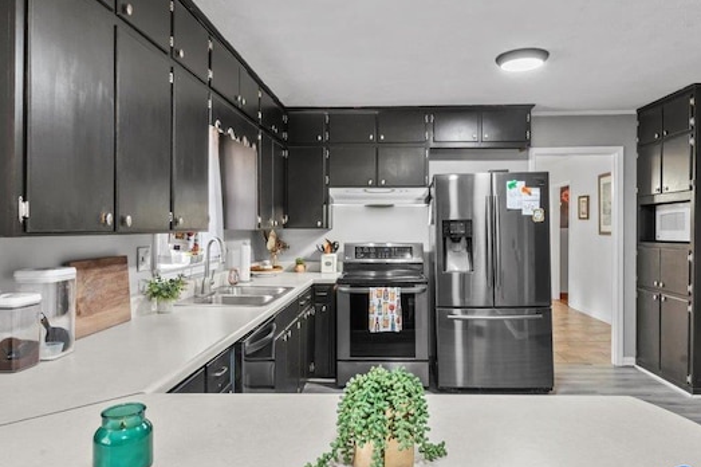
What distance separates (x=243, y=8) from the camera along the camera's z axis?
7.76 ft

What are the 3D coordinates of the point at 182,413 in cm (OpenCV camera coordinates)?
(-38, 41, 108)

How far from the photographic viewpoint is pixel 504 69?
2941 mm

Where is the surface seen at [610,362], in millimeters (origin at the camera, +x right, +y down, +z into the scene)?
(2505, 1244, 4317)

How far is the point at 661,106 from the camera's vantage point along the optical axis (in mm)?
3802

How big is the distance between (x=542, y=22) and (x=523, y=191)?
145cm

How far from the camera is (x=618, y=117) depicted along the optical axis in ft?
13.8

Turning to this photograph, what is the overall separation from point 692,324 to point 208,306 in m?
3.54

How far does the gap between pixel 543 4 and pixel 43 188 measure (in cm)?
226

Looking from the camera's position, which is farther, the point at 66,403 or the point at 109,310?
the point at 109,310

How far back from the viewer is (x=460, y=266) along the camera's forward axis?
3674 mm

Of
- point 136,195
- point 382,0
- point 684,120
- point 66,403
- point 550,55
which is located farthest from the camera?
point 684,120

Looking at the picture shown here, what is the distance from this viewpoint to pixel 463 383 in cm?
358

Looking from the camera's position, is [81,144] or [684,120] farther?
[684,120]

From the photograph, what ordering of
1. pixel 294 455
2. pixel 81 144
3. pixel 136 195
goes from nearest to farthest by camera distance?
pixel 294 455 → pixel 81 144 → pixel 136 195

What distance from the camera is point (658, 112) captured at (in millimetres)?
3837

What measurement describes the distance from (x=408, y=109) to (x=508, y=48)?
1463 millimetres

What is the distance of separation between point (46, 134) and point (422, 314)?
2874 millimetres

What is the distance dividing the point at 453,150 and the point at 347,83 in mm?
1327

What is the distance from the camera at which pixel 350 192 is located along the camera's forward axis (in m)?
4.18

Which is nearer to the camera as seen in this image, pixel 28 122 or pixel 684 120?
pixel 28 122

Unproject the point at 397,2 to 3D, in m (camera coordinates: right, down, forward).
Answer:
(0.23, -1.13, 2.23)

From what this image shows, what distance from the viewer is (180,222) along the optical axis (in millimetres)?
2153
